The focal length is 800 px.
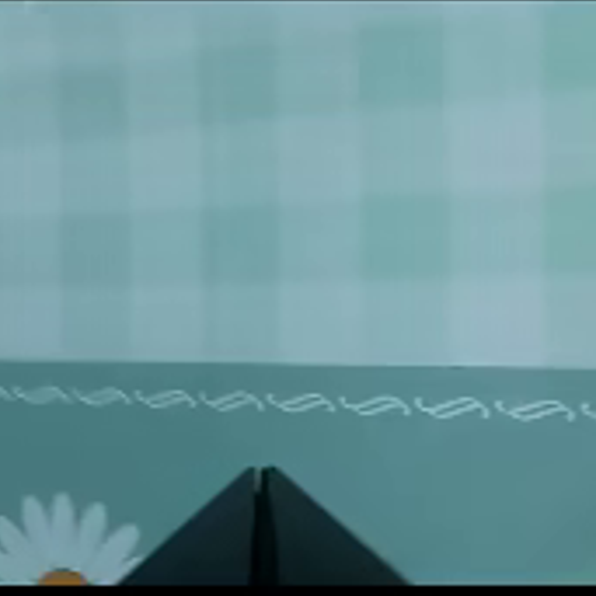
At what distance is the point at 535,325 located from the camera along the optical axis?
37.1 centimetres

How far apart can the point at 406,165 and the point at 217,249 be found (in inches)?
4.06

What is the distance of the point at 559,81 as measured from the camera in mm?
368

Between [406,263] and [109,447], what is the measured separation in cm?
18.5

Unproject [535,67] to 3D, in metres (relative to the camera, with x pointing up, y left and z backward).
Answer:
(0.102, -0.105, -0.369)

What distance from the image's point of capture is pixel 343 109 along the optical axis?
0.394 meters

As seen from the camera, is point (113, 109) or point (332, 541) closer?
point (332, 541)

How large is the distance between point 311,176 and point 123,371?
0.143m

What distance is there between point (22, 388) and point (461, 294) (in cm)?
24.3

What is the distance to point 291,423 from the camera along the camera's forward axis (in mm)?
399

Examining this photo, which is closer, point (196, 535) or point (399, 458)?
point (196, 535)

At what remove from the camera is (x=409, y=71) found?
0.385 metres

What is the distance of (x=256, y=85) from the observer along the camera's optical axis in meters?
0.405

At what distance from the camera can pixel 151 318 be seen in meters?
0.420

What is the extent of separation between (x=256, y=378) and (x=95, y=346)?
0.092 metres

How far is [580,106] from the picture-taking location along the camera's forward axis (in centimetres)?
36.7

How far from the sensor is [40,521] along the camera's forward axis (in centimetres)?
43.2

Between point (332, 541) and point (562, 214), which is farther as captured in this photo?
point (562, 214)

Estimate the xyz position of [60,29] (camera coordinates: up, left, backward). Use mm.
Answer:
(145, 128, -432)

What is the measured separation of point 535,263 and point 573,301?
0.024m

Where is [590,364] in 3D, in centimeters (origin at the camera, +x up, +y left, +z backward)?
(-3.0, -13.1, -36.5)
